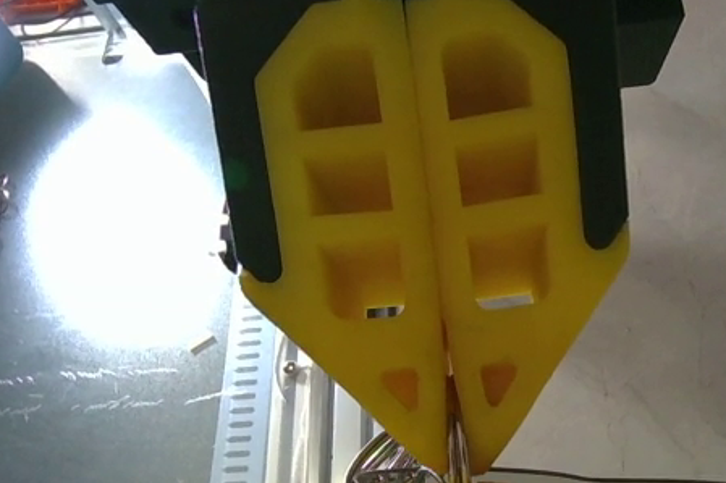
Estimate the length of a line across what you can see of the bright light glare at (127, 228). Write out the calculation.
Real span ≈ 17.6 cm
Edges: (27, 238), (215, 220)
Span in pixels = √((215 - 27)² + (238 - 220)²) = 189 px
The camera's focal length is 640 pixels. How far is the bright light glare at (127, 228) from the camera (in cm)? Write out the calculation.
Depth = focal length · real span / span in pixels = 640 · 17.6 / 189 = 59.6 cm
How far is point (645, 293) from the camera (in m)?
0.489
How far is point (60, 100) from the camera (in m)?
0.654
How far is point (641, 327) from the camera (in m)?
0.476
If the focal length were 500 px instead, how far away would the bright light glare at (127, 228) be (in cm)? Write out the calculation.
Depth = focal length · real span / span in pixels = 500 · 17.6 / 189 = 46.6 cm
